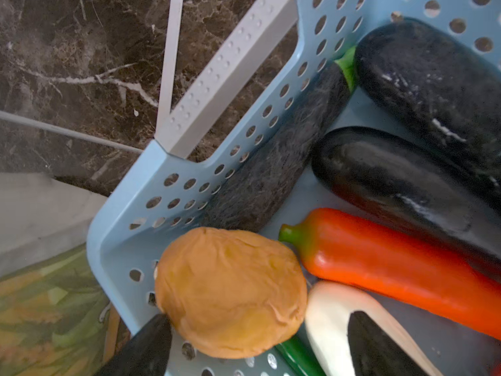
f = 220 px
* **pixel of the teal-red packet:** No teal-red packet visible
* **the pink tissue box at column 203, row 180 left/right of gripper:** Pink tissue box not visible
* **the blue basket at column 121, row 221 fingertip range:** 0.08 metres
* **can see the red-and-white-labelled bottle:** Nope
* **side shift to align with the white radish at column 324, row 317:** Right by 0.04 metres
